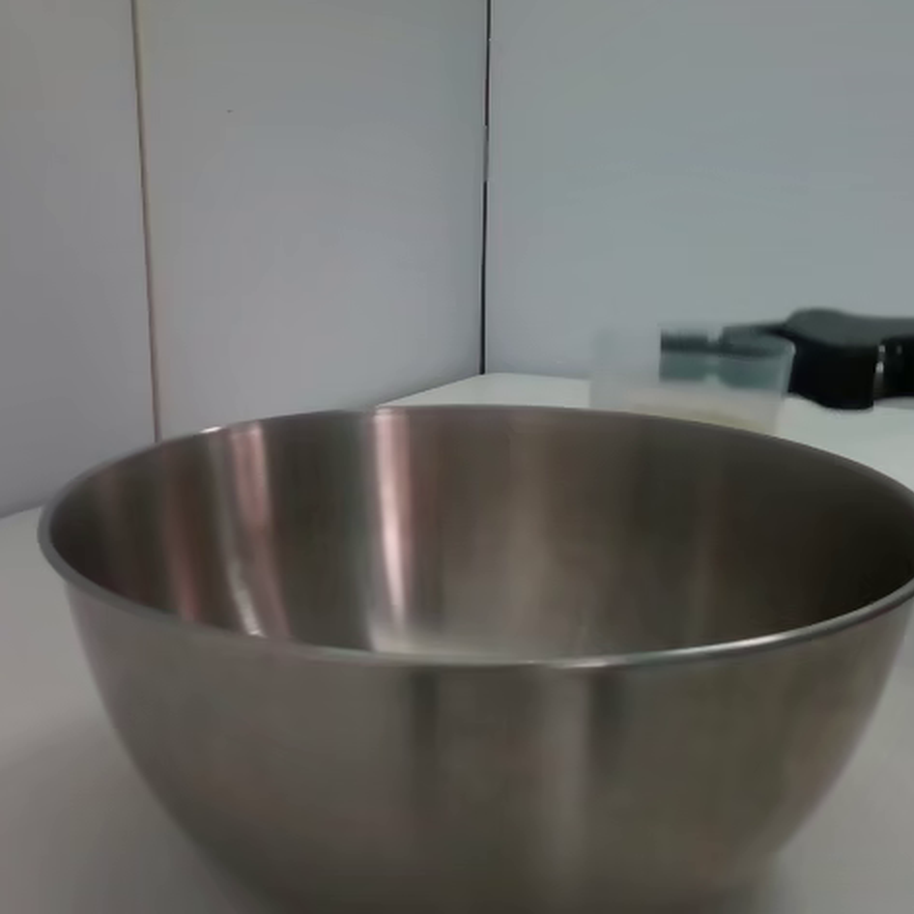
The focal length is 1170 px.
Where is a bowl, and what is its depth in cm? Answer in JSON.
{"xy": [491, 642], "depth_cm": 39.8}
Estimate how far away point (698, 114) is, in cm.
85.1
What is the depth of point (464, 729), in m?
0.205
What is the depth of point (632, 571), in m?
0.376
